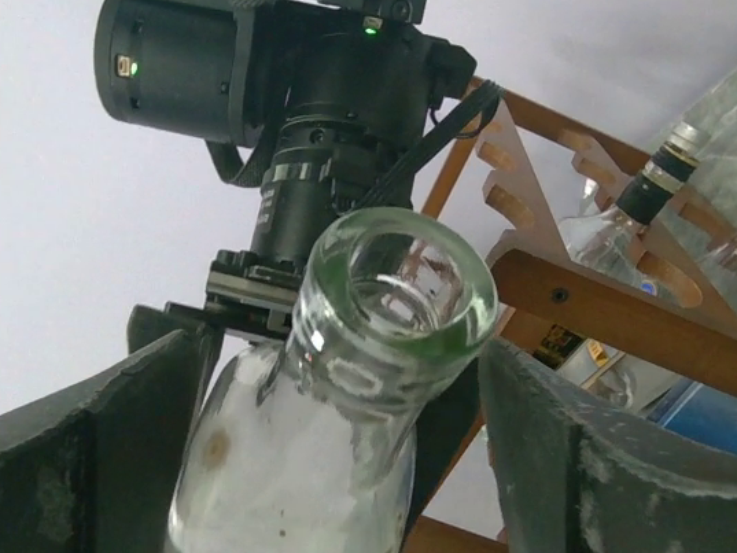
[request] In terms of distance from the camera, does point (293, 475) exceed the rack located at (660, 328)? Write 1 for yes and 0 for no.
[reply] 0
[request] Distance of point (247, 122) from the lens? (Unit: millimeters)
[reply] It's 229 millimeters away.
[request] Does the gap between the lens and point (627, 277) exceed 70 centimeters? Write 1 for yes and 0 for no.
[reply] 0
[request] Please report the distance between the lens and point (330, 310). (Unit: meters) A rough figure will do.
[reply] It's 0.09 meters away.
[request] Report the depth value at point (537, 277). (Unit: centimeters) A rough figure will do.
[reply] Looks like 28 centimeters.
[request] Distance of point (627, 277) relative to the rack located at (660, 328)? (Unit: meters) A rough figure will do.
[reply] Just about 0.14 meters.
